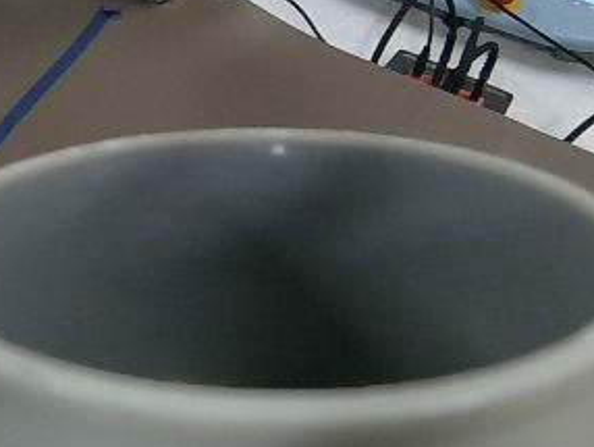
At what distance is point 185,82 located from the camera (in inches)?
23.37

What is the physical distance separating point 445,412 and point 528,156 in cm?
53.1

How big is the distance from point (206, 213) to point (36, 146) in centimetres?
43.7

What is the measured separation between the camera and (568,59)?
77.9 cm

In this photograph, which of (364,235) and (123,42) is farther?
(123,42)

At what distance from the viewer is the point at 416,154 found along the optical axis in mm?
136

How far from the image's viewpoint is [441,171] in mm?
134

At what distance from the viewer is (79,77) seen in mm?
586

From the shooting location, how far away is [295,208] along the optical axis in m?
0.14

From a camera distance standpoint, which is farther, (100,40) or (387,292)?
(100,40)

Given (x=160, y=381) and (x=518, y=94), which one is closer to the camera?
(x=160, y=381)

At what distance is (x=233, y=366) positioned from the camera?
14.9cm

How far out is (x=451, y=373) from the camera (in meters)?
0.14

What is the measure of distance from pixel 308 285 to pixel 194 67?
474 mm

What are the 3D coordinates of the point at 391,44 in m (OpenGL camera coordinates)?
(0.075, 0.143, -0.773)

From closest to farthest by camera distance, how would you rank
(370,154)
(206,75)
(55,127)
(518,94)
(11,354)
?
(11,354), (370,154), (55,127), (206,75), (518,94)

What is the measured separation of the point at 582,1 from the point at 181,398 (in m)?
0.78

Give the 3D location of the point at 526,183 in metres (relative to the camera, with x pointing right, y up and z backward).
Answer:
(0.029, 0.005, -0.126)

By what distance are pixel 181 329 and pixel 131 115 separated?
444 millimetres

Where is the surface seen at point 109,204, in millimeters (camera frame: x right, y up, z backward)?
(-27, 3, -138)

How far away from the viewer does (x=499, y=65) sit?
77.6 centimetres

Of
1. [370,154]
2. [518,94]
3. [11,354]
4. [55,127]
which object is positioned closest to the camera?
[11,354]

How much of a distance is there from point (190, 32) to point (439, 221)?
0.51m
